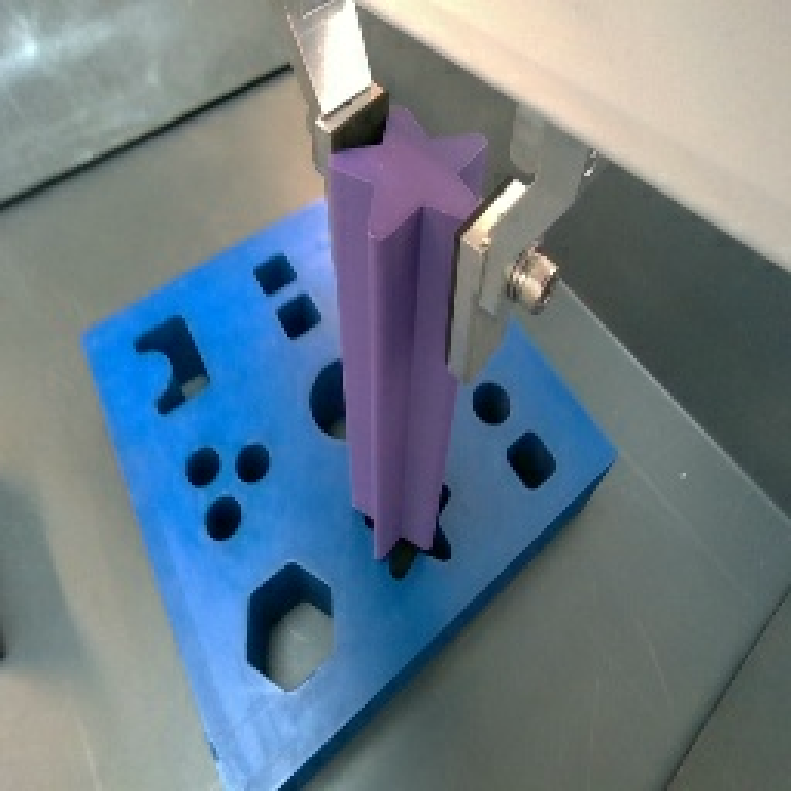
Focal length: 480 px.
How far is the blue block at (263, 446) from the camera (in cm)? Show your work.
Actual size ~ 23.8 cm
Endpoints: (129, 309), (449, 636)
Apparent size = sqrt((449 - 129)**2 + (636 - 309)**2) = 458 px
Depth = focal length * actual size / apparent size = 480 * 23.8 / 458 = 24.9 cm
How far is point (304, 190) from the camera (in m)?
0.42
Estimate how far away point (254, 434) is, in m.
0.26
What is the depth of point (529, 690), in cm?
25.8
